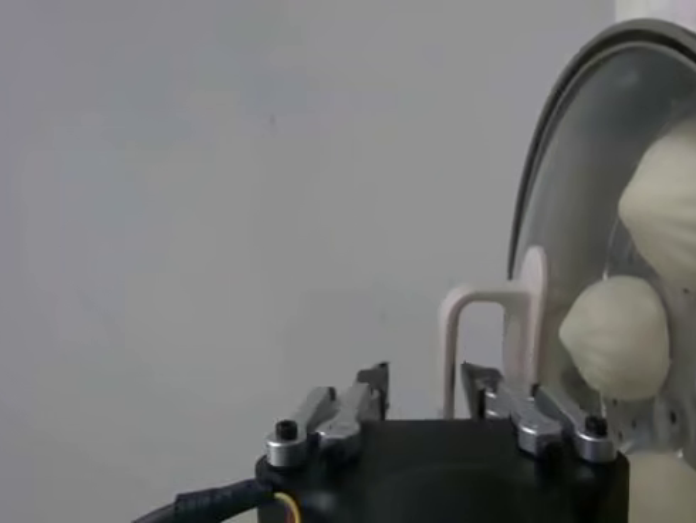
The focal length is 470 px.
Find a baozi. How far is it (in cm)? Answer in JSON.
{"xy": [614, 334], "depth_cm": 26.7}
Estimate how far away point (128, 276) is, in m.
0.572
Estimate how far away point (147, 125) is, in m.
0.551
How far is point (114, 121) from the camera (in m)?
0.552
